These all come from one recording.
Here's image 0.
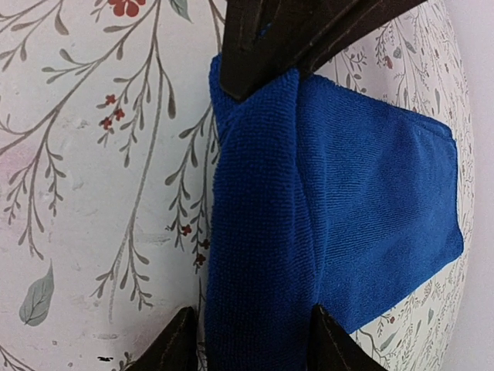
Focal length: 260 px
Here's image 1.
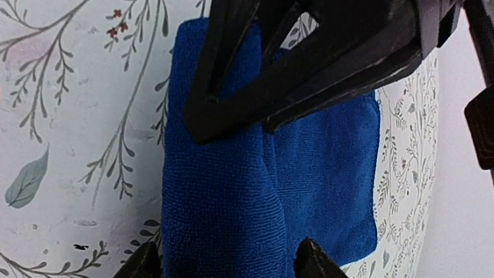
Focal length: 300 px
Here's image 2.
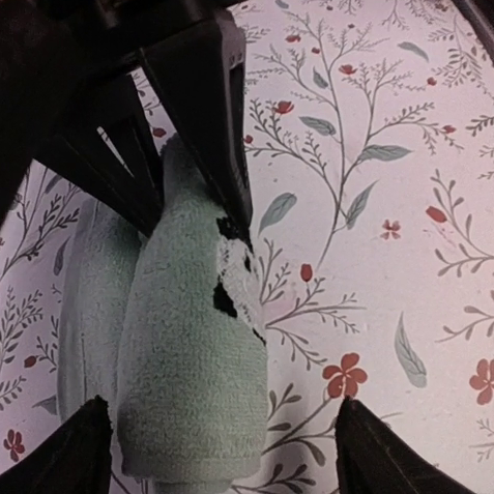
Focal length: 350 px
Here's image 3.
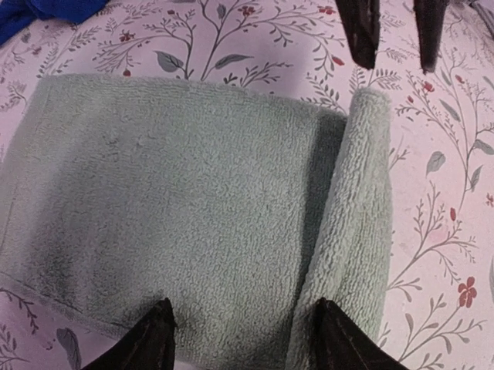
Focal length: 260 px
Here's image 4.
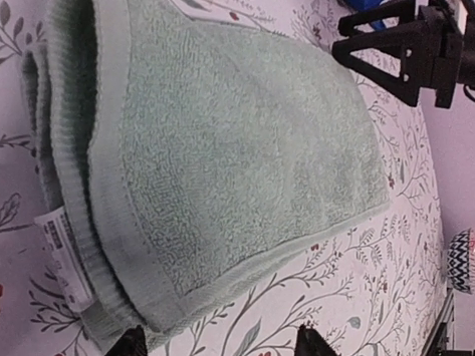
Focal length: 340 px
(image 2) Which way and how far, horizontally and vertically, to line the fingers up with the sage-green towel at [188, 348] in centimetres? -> 1.0 left; 2.0 up
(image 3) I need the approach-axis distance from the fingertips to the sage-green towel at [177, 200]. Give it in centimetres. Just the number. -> 3.5
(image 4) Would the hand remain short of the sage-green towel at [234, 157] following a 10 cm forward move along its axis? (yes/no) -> No
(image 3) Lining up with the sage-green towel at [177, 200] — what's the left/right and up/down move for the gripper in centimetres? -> 2.9 left; 3.2 up
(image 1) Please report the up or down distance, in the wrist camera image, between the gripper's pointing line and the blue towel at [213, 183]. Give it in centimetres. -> 2.2 up
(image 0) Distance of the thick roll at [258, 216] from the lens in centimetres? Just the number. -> 7.5
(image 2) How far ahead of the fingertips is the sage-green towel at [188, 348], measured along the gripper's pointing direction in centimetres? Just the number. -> 0.9
